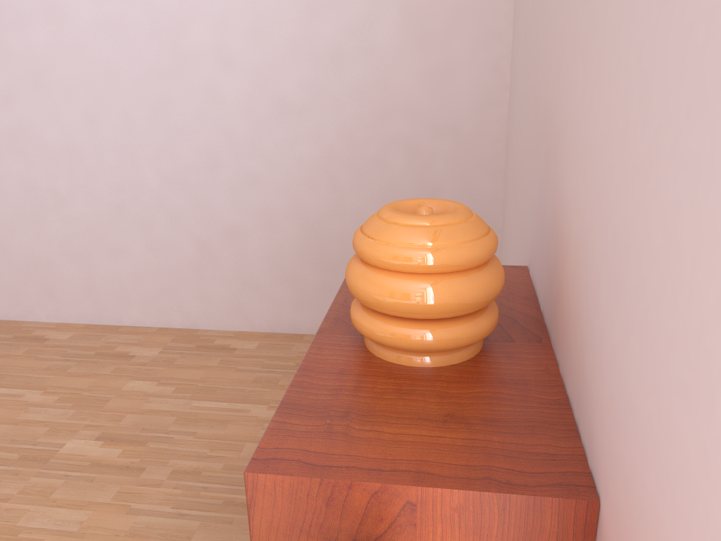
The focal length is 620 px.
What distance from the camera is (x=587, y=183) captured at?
2.66ft

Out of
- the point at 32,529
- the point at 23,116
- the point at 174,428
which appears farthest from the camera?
the point at 23,116

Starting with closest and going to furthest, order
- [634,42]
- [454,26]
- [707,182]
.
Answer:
[707,182] → [634,42] → [454,26]

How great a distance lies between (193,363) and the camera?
7.77ft

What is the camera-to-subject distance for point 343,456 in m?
0.78

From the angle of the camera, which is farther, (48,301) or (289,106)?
(48,301)

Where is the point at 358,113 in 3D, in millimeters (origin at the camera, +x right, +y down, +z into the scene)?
(-6, -571, 2265)

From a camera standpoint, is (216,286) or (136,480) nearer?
(136,480)

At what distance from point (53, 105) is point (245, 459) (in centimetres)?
160

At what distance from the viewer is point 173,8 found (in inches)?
88.3

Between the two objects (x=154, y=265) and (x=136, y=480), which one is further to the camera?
(x=154, y=265)

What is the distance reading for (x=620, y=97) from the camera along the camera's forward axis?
2.15 ft

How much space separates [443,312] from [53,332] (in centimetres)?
225

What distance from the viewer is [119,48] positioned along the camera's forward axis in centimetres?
232

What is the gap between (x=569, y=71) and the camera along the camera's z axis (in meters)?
0.97

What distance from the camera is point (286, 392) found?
93cm

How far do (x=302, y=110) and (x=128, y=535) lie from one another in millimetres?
1498

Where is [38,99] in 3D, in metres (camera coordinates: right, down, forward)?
(-1.26, -0.67, 2.43)

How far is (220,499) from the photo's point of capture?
5.36 ft

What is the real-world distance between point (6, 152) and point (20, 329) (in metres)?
0.75

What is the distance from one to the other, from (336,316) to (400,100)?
126 cm

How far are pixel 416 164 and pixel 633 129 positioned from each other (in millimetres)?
1709

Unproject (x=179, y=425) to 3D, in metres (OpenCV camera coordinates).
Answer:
(-0.57, 0.49, 1.97)
